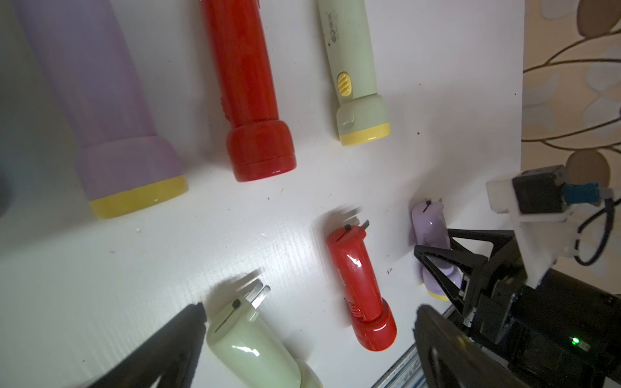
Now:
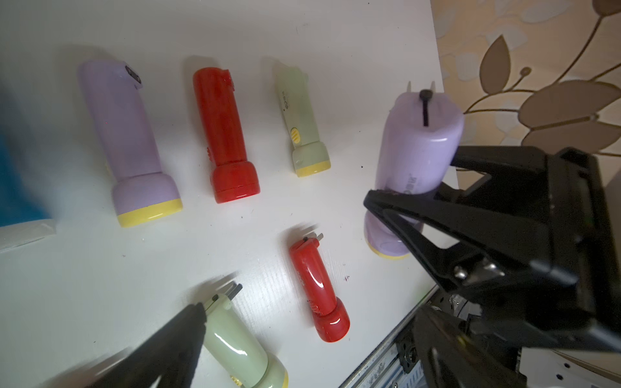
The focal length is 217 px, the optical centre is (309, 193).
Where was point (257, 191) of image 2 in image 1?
[293, 166]
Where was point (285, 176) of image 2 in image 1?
[325, 143]
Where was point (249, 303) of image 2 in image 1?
[276, 303]
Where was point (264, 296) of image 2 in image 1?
[295, 295]
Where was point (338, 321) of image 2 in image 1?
[383, 327]
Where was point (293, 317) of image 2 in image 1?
[327, 318]
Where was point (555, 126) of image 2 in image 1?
out of view
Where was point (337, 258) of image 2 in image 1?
[381, 248]
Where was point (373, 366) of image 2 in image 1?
[408, 364]
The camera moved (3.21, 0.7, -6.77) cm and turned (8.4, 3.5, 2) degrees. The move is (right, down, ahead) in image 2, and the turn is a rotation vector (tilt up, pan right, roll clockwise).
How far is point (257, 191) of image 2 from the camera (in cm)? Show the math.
In image 1: (293, 166)
Lens distortion: small
With the camera's turn undone = (293, 166) rotated by (-8.4, -3.5, -2) degrees = (279, 199)
Disparity in x = 279 - 257 = 22 px
Pixels from centre = 279 - 309 = -30 px
Depth = (focal length * move right - pixels from centre * move ahead) / disparity = (217 * 3.21 - (-30) * (-6.77)) / 22 = (696.57 - 203.1) / 22 = 493.47 / 22 = 22.4 cm
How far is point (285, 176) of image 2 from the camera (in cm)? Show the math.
In image 1: (325, 143)
Lens distortion: small
With the camera's turn undone = (325, 143) rotated by (-8.4, -3.5, -2) degrees = (310, 175)
Disparity in x = 310 - 285 = 25 px
Pixels from centre = 310 - 309 = 1 px
Depth = (focal length * move right - pixels from centre * move ahead) / disparity = (217 * 3.21 - 1 * (-6.77)) / 25 = (696.57 - (-6.77)) / 25 = 703.34 / 25 = 28.1 cm
